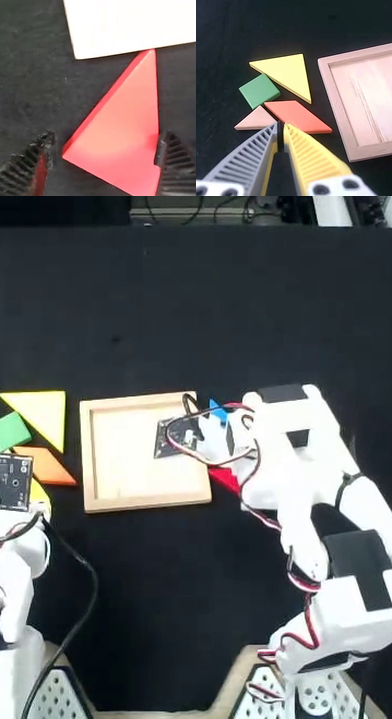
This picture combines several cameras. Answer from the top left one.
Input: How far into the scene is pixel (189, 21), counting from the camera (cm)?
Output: Roughly 10.7 cm from the viewpoint.
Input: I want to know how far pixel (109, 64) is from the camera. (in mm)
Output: I'd estimate 117 mm.
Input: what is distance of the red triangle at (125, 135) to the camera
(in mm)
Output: About 126 mm.
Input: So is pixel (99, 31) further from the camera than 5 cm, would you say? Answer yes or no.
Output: yes
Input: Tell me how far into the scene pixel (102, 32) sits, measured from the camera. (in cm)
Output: Roughly 10.9 cm.
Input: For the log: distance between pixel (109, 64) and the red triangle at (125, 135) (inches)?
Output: Roughly 1.5 in.
